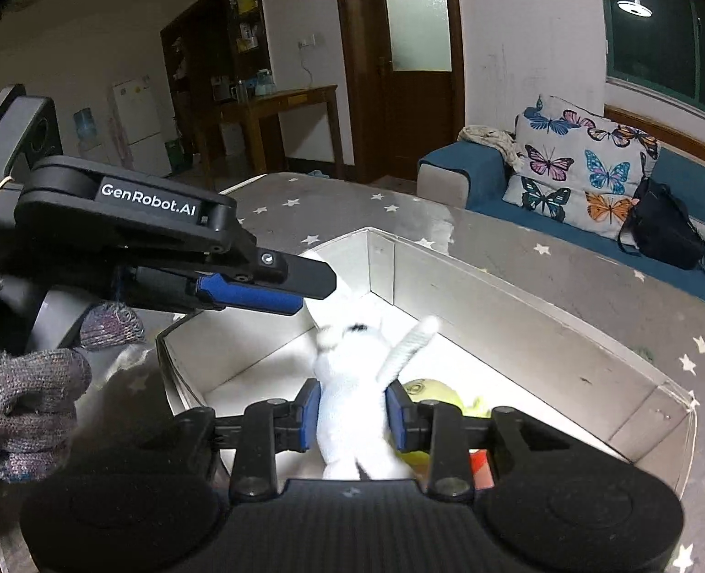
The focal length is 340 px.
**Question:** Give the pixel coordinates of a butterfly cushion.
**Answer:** (580,161)

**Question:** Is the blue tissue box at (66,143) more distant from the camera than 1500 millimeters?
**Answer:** I can't see the blue tissue box here.

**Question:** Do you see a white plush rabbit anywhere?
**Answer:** Yes.

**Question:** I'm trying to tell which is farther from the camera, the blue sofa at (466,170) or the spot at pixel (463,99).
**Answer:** The spot at pixel (463,99).

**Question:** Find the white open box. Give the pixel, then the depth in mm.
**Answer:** (534,308), 185 millimeters

